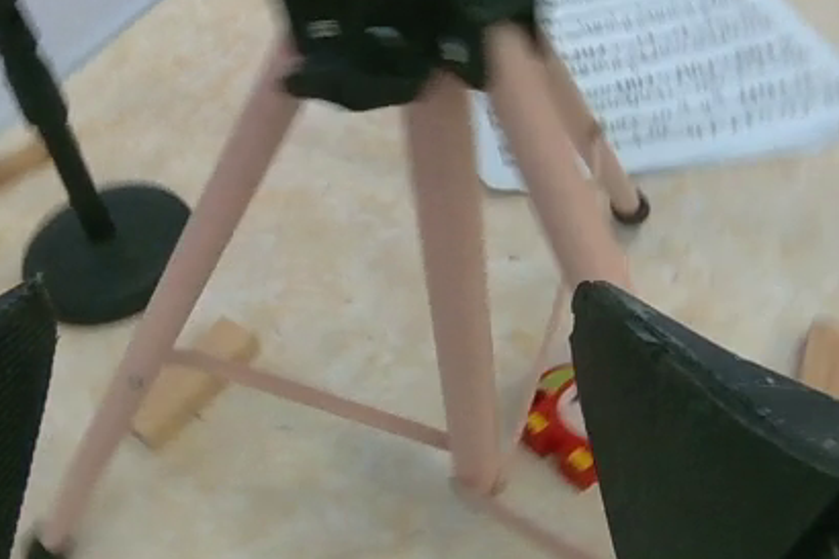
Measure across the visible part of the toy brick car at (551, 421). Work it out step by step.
True span ≈ 4.5 cm
Endpoints: (541, 378), (565, 480)
Apparent span = sqrt((565 - 541)^2 + (480 - 378)^2) = 105 px
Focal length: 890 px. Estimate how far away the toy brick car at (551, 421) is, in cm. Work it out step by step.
Depth = focal length * true span / apparent span = 890 * 4.5 / 105 = 38.1 cm
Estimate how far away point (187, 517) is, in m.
0.406
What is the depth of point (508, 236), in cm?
50.0
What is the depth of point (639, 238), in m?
0.480
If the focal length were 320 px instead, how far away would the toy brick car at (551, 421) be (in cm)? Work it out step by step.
Depth = focal length * true span / apparent span = 320 * 4.5 / 105 = 13.7 cm
